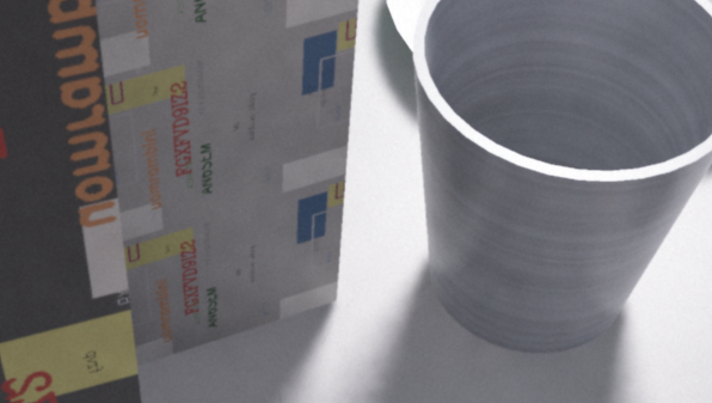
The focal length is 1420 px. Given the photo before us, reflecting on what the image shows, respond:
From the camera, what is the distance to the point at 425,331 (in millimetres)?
439

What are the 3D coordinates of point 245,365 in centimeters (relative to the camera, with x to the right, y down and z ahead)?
(-3.3, 4.9, 42.7)

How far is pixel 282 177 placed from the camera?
0.387 meters

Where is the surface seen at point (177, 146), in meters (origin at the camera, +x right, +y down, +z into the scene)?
(-0.045, -0.014, 0.360)

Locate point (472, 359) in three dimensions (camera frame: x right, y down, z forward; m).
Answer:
(0.035, 0.048, 0.433)

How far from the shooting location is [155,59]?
334mm

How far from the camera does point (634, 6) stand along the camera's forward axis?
415 mm

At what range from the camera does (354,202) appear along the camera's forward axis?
47.1 centimetres

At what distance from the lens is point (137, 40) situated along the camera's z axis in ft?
1.074

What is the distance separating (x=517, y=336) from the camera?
42.8 centimetres

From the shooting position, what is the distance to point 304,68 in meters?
0.359

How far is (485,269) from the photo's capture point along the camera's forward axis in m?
0.404
